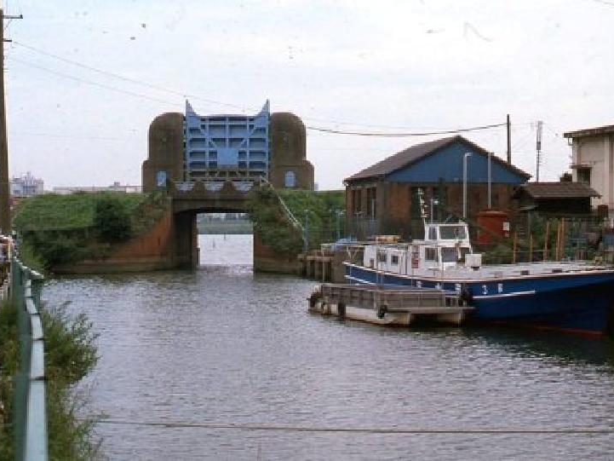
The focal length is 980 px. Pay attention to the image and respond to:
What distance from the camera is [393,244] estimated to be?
43620 millimetres

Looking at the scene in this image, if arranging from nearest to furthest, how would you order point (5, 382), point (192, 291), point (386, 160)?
point (5, 382) < point (192, 291) < point (386, 160)

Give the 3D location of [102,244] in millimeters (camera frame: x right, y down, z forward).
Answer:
(-15000, 1000, 72145)

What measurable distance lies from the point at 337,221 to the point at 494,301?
34.0 m

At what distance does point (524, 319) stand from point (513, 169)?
28.8 m

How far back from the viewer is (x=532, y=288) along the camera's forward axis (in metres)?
34.3

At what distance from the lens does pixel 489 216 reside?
53893 millimetres

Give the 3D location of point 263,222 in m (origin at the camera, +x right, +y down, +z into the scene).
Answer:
(-3.29, -0.58, 74.44)

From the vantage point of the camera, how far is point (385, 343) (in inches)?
1252

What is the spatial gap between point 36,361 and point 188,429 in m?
13.1

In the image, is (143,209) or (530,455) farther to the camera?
(143,209)

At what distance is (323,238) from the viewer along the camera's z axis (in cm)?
7375

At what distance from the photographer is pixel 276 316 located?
40.5m

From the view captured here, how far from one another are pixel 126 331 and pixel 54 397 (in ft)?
73.7

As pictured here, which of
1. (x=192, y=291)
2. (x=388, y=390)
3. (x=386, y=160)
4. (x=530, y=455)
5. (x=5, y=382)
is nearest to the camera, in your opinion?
(x=5, y=382)

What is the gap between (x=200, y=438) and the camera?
18003mm

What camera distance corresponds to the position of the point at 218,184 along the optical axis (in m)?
76.5

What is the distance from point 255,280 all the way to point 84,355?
4379 cm

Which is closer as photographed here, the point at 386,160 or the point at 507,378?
the point at 507,378

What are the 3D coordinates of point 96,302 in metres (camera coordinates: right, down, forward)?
(-9.94, 3.38, 46.45)

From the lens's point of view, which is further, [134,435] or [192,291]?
[192,291]

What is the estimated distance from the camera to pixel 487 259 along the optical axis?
46676mm

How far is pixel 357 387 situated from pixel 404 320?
13012mm
